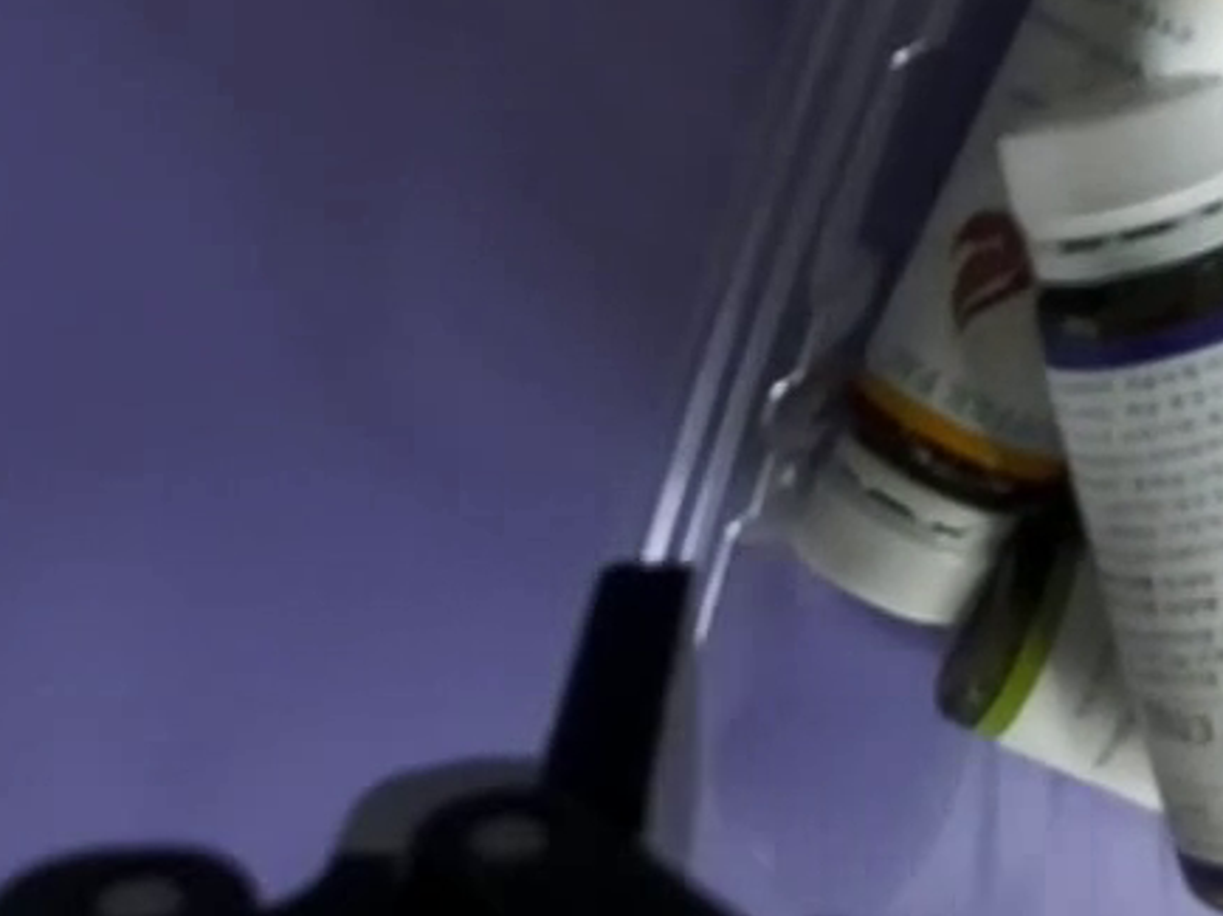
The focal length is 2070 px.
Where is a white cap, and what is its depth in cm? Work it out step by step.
Location: (897, 539)
Opposite edges: (805, 491), (978, 581)
Apparent span = sqrt((978 - 805)**2 + (581 - 491)**2) = 195 px
Physical span ~ 2.0 cm
Distance from the camera = focal length * physical span / apparent span = 2070 * 2.0 / 195 = 21.2 cm
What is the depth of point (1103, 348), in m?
0.184
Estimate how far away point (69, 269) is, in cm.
22.9
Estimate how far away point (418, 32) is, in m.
0.221
